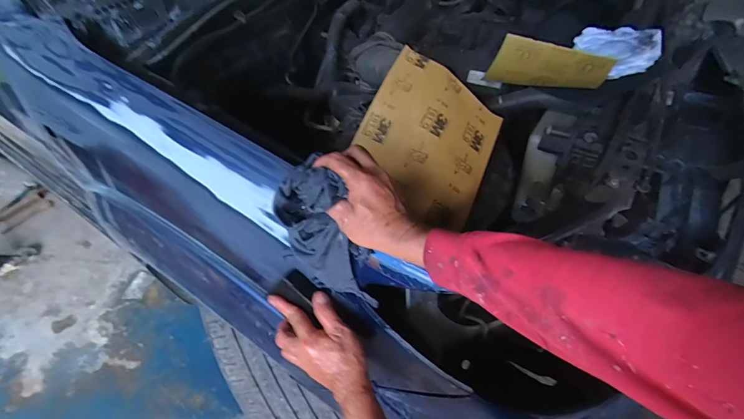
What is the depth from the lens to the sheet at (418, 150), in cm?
61.2
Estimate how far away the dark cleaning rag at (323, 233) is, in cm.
46.0
